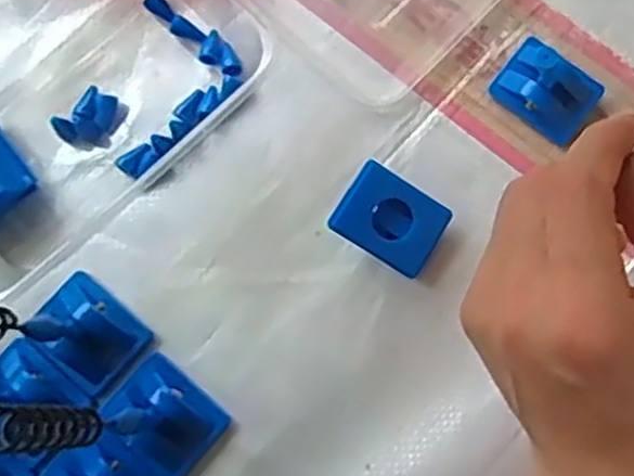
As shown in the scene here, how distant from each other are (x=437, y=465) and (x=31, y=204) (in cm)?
21.1

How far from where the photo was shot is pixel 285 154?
375 millimetres

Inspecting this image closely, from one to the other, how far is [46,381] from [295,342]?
9.9 cm

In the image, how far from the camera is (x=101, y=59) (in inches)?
15.65

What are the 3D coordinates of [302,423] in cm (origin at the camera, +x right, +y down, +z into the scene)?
(-0.3, 7.5, 35.1)

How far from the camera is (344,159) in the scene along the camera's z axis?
0.368m

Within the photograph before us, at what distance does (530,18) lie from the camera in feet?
1.204

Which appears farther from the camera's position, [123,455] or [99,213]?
[99,213]

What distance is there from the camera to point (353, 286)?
1.176 ft

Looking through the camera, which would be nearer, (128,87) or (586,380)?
(586,380)

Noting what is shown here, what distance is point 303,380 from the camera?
13.92 inches

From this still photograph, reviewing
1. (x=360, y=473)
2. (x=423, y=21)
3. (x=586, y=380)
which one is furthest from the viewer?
(x=423, y=21)

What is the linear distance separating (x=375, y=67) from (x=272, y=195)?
0.248 feet

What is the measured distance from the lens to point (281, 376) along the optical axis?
13.99 inches

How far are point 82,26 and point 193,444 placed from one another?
0.197 m

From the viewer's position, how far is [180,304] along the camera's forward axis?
1.216 feet

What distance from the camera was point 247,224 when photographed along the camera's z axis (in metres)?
0.371

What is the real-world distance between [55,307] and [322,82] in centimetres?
14.7

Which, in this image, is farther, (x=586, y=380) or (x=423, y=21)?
(x=423, y=21)

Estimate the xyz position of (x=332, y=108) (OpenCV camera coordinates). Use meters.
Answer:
(0.008, -0.059, 0.373)

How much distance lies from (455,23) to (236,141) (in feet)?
0.379

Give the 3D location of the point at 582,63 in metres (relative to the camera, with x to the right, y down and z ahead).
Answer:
(0.124, -0.081, 0.359)

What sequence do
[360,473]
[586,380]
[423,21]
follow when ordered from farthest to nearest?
[423,21]
[360,473]
[586,380]
